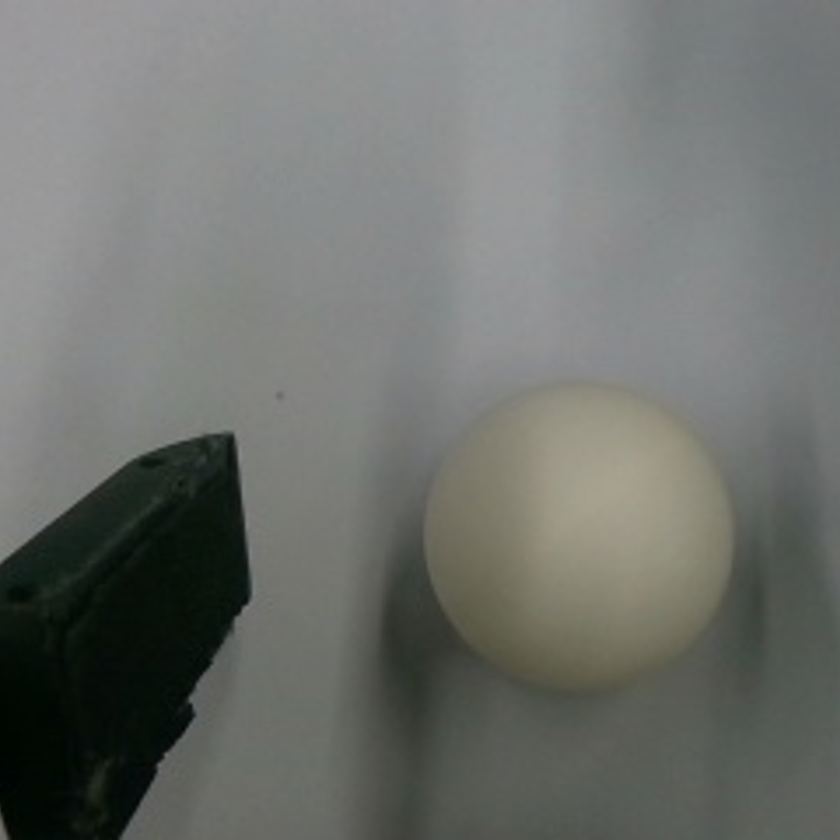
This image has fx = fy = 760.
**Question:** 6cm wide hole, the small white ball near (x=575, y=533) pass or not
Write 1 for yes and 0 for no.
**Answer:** 1

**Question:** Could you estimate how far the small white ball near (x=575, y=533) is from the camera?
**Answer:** 3.4in

